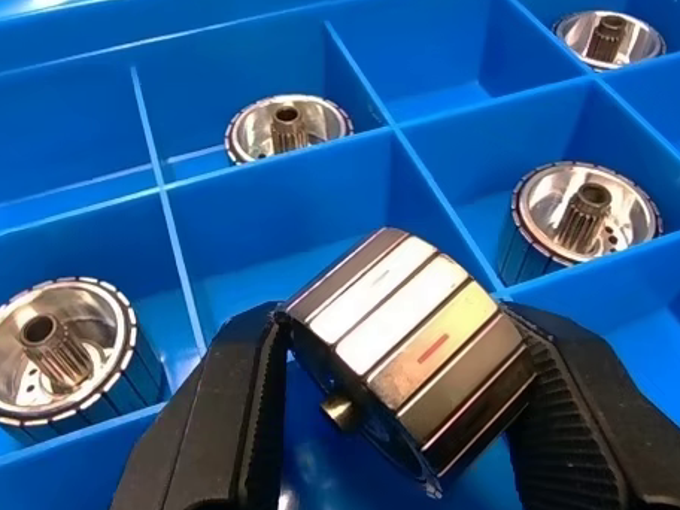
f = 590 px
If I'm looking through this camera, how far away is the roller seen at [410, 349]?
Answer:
About 7.8 cm.
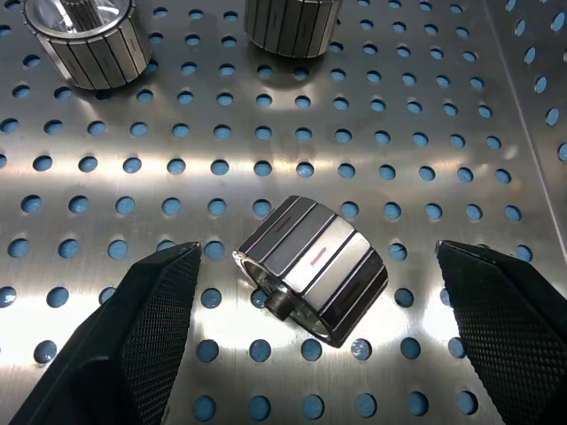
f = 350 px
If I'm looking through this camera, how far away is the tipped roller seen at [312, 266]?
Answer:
About 9.3 cm.
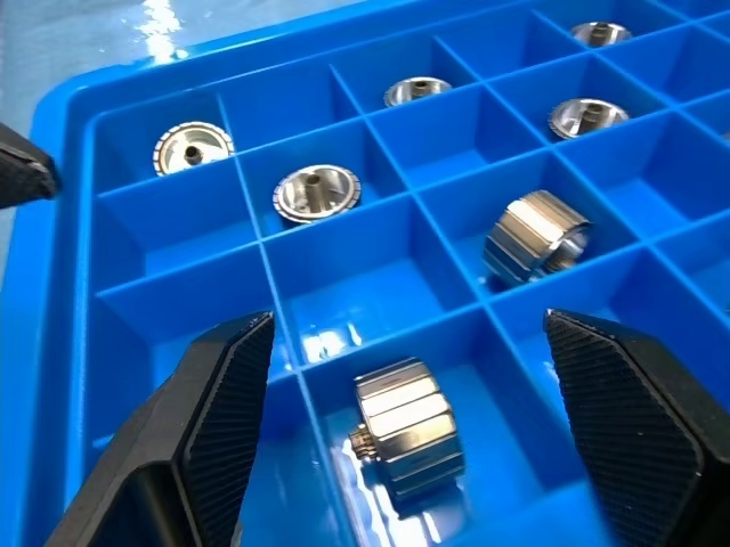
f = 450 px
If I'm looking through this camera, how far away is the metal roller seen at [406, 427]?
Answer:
About 11.2 cm.
